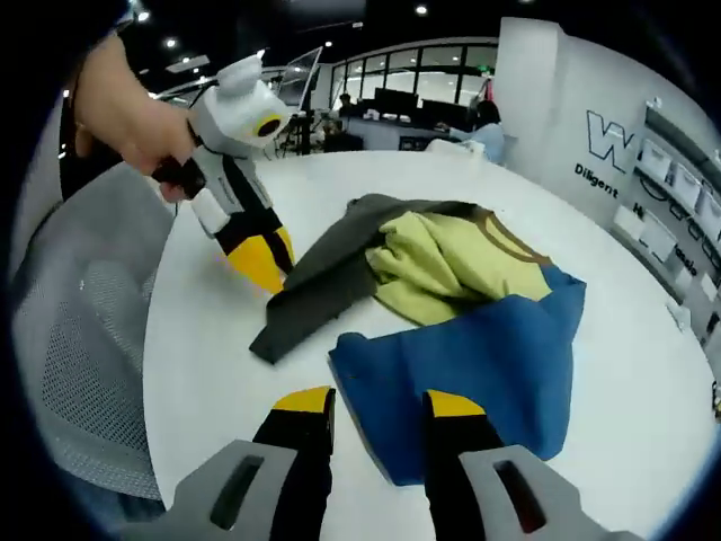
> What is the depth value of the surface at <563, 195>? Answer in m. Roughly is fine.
Looks like 1.77 m.
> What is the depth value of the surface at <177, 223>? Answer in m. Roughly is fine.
Roughly 0.29 m from the viewpoint.
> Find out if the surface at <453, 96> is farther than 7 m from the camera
No.
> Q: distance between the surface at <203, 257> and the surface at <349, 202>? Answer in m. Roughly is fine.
approx 0.22 m
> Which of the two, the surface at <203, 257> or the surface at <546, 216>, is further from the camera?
The surface at <546, 216> sits farther back.
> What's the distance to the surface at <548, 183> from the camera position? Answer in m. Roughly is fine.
Around 1.85 m.
